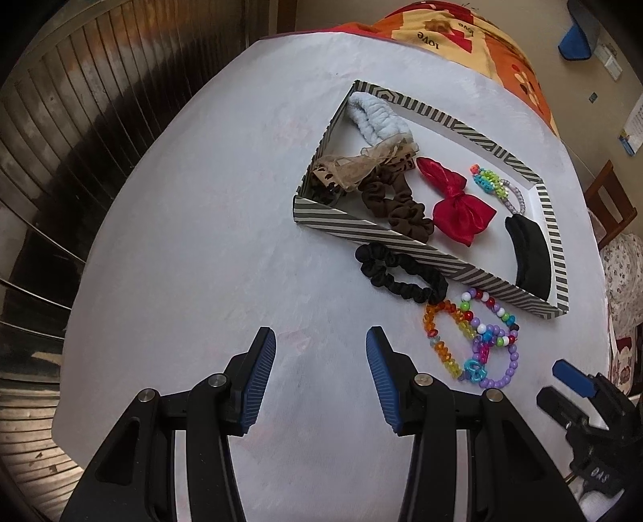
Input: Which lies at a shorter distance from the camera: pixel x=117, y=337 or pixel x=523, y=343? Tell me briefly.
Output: Going with pixel x=117, y=337.
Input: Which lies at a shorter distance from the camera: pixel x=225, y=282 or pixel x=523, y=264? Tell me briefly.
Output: Going with pixel x=225, y=282.
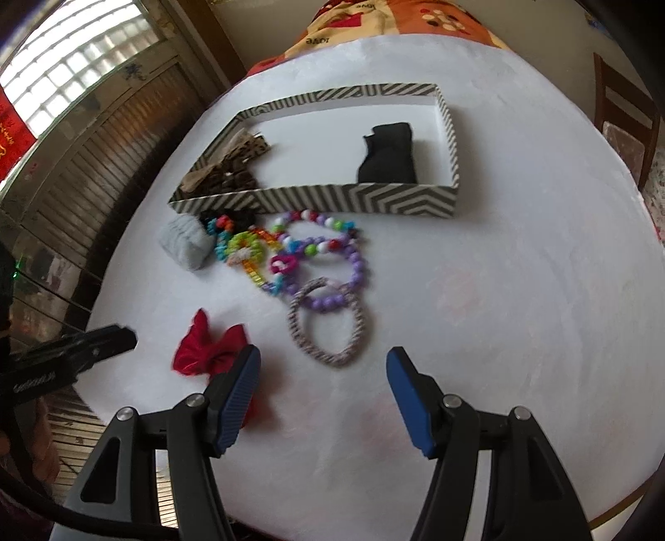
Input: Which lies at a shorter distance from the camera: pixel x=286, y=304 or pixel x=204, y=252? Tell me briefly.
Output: Going with pixel x=286, y=304.
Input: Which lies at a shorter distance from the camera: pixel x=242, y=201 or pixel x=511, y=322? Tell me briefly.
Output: Going with pixel x=511, y=322.
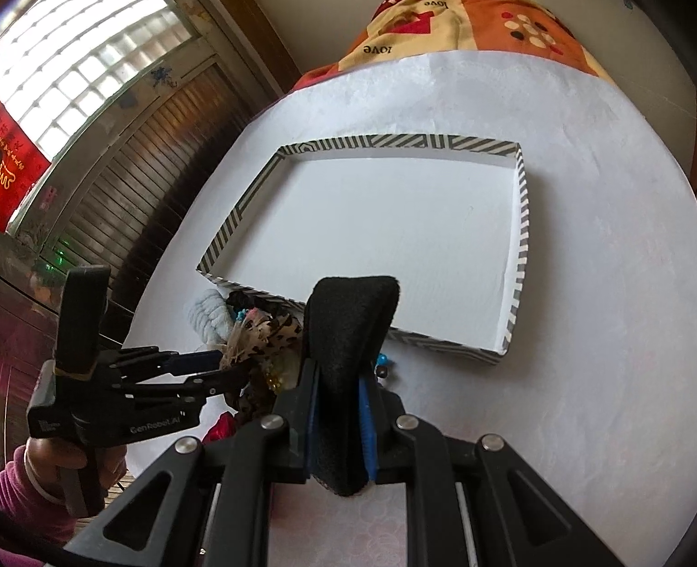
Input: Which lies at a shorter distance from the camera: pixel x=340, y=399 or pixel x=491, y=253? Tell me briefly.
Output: Going with pixel x=340, y=399.
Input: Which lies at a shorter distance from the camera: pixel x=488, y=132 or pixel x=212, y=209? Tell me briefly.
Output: Going with pixel x=488, y=132.
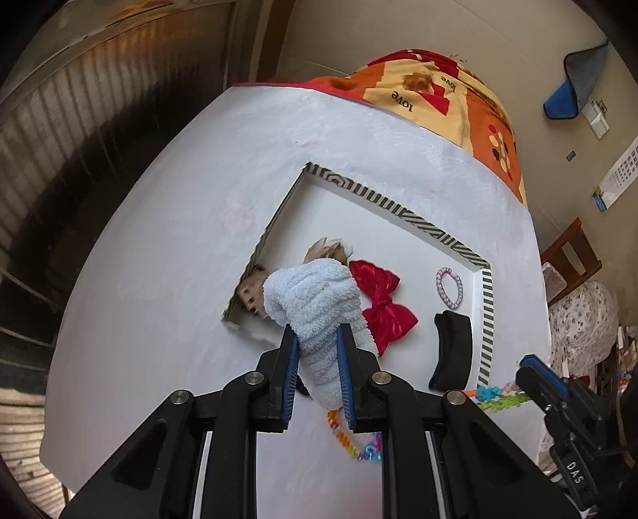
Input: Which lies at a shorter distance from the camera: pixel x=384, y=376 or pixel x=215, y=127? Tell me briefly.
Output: Going with pixel x=384, y=376.
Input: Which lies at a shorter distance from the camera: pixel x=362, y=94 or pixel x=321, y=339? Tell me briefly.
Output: Going with pixel x=321, y=339.
